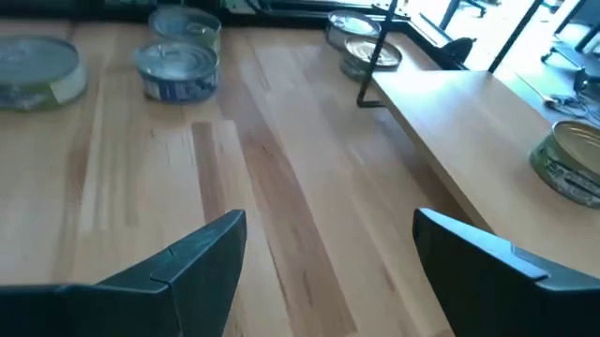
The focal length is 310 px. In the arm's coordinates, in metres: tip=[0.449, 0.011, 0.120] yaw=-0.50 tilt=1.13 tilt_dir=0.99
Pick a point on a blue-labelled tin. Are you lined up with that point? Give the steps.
Blue-labelled tin: at (178, 65)
Where the gripper would land if it went straight down: (289, 328)
Gap right in the image ≈ -0.134 m
Gap up in the image ≈ 0.243 m
Image right, in the arm's axes = (cos(yaw), sin(yaw)) = (cos(-0.50), sin(-0.50)) = (0.878, -0.479)
Image up, in the arm's axes = (-sin(yaw), cos(yaw)) = (0.479, 0.878)
Move = gap right × image right + gap up × image up = -0.134 × (0.878, -0.479) + 0.243 × (0.479, 0.878) = (-0.001, 0.278) m
Goal = tip + move = (0.449, 0.011) + (-0.001, 0.278) = (0.448, 0.289) m
Length of the move = √((-0.001)² + 0.278²) = 0.278 m
Lined up (within 0.02 m)? 0.278 ≥ 0.02, so no
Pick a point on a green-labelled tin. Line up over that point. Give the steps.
Green-labelled tin: at (565, 155)
Where the gripper would land if it went straight down: (289, 328)
Gap right in the image ≈ 0.228 m
Gap up in the image ≈ 0.128 m
Image right, in the arm's axes = (cos(yaw), sin(yaw)) = (cos(-0.50), sin(-0.50)) = (0.878, -0.479)
Image up, in the arm's axes = (-sin(yaw), cos(yaw)) = (0.479, 0.878)
Move = gap right × image right + gap up × image up = 0.228 × (0.878, -0.479) + 0.128 × (0.479, 0.878) = (0.261, 0.003) m
Goal = tip + move = (0.449, 0.011) + (0.261, 0.003) = (0.710, 0.014) m
Length of the move = √(0.261² + 0.003²) = 0.261 m
Lined up to begin with (within 0.02 m)? 0.261 ≥ 0.02, so no
